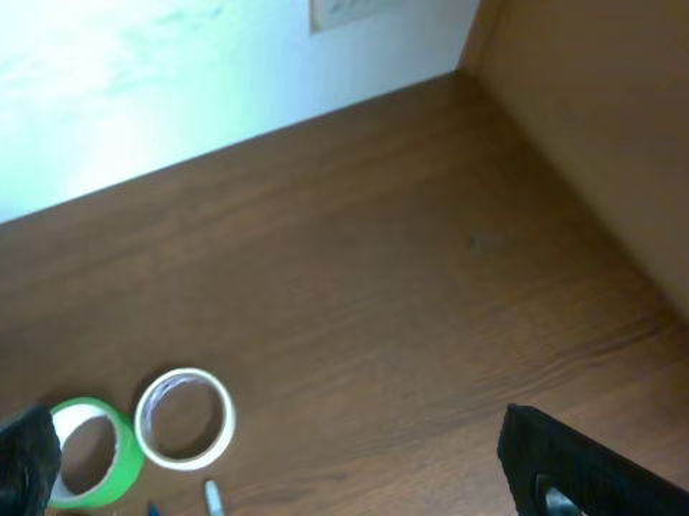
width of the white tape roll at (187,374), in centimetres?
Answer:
about 9.4 cm
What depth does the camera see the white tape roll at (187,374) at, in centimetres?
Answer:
about 45.7 cm
